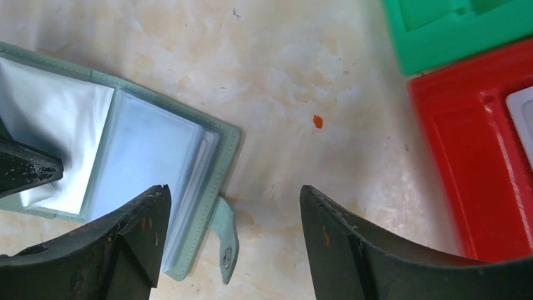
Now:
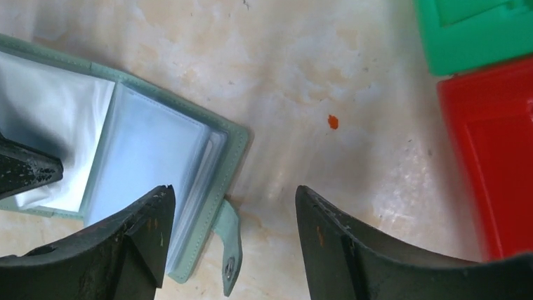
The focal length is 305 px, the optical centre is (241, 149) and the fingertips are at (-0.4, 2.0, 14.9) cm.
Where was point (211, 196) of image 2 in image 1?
[206, 194]
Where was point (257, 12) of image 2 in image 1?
[246, 22]
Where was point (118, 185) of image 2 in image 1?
[117, 186]
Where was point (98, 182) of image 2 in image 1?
[98, 184]
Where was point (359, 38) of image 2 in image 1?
[339, 45]
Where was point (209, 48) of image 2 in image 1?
[203, 55]
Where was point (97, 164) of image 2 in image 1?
[97, 166]
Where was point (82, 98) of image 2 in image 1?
[83, 103]
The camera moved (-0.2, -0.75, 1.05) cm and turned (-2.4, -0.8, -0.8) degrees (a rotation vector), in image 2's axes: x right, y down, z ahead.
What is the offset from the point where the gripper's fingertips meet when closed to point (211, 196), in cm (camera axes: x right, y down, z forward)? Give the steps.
Same point in image 1: (206, 194)
Lens distortion: small
Without the rotation = (206, 194) rotated by (2.4, 0.8, 0.8) degrees = (210, 181)
Disparity in y = 181 - 196 = -15 px
Pixels from centre = 181 - 149 = 32 px
Depth = (focal length · move down - pixels from centre · move ahead) / disparity = (305 · (-0.75) - 32 · 1.05) / (-15) = (-228.75 - 33.6) / (-15) = -262.35 / (-15) = 17.5 cm
Right of the camera = (x - centre x) · depth / focal length = (211 - 241) · 17.5 / 305 = -1.7 cm
Down from the camera = (y - centre y) · depth / focal length = (196 - 149) · 17.5 / 305 = 2.7 cm
Offset = (right, down, depth) - fingertips = (-1.7, 2.7, 17.5) - (-0.4, 2.0, 14.9) = (-1.3, 0.7, 2.6) cm
Between the fingers? no
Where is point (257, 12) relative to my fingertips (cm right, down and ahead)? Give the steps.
Same point in image 1: (246, 22)
Lens distortion: small
Without the rotation = (246, 22) rotated by (2.4, 0.8, 0.8) degrees = (252, 7)
Disparity in x = 252 - 257 = -5 px, too small to triangulate
Depth by eye ≈ 15.1 cm
Right of the camera = (x - centre x) · depth / focal length = (257 - 241) · 15.1 / 305 = 0.8 cm
Down from the camera = (y - centre y) · depth / focal length = (12 - 149) · 15.1 / 305 = -6.8 cm
Offset = (right, down, depth) - fingertips = (0.8, -6.8, 15.1) - (-0.4, 2.0, 14.9) = (1.2, -8.8, 0.2) cm
Between the fingers? no
